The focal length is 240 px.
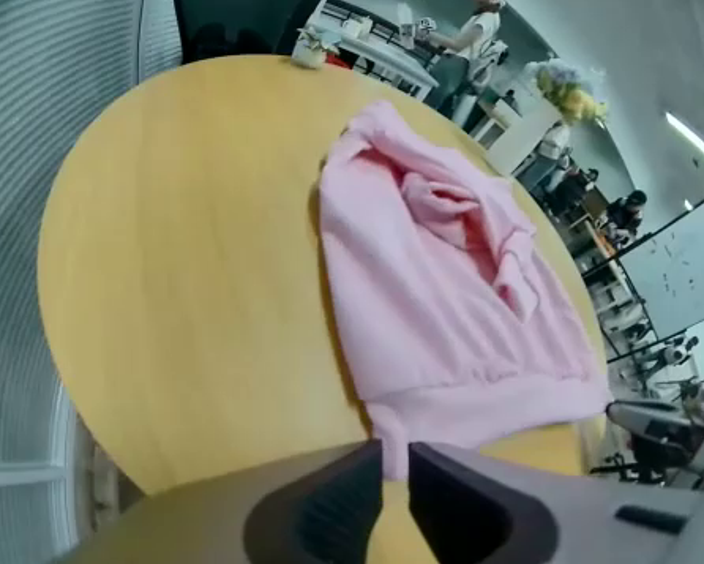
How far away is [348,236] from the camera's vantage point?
0.577ft

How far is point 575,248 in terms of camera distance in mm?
2059

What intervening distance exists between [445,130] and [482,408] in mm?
708

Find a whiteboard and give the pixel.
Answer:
(685, 261)

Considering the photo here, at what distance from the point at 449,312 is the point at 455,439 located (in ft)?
0.29

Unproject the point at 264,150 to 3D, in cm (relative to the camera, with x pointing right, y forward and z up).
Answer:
(-9.1, 23.2, 13.3)

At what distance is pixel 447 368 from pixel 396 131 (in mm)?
263

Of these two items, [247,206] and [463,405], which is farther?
[247,206]

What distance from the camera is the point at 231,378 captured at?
0.11 meters

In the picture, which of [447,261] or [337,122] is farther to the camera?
[337,122]

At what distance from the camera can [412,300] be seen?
15.1 centimetres

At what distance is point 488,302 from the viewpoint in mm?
187

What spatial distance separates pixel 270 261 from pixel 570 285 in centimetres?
58.9

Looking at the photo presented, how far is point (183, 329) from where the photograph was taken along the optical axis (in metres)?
0.12

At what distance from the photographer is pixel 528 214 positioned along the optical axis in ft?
1.67

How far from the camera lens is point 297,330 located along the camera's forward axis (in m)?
0.14

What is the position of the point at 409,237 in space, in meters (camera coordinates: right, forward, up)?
(0.045, 0.189, 0.037)

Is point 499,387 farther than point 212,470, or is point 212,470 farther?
point 499,387
